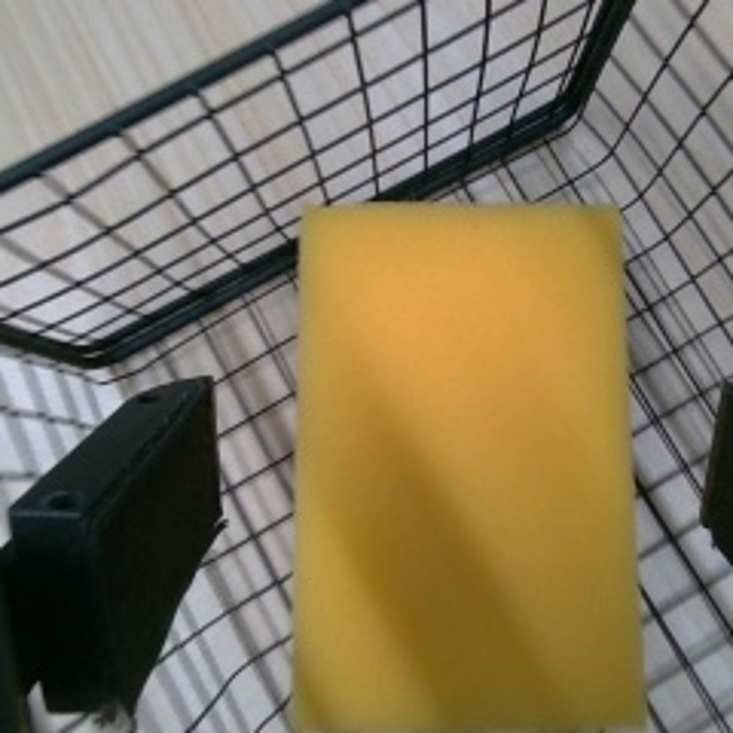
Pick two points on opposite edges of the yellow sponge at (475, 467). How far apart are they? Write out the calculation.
Real size ≈ 6.6 cm
Edges: (297, 467), (630, 467)
Size in the image = 630 - 297 = 333 px
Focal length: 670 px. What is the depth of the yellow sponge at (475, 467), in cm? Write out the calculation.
Depth = focal length · real size / size in the image = 670 · 6.6 / 333 = 13.3 cm
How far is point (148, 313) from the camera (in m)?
0.167
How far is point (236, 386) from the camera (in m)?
0.169
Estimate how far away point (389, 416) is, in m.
0.133
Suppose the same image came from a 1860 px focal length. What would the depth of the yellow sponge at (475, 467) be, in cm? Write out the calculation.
Depth = focal length · real size / size in the image = 1860 · 6.6 / 333 = 36.9 cm
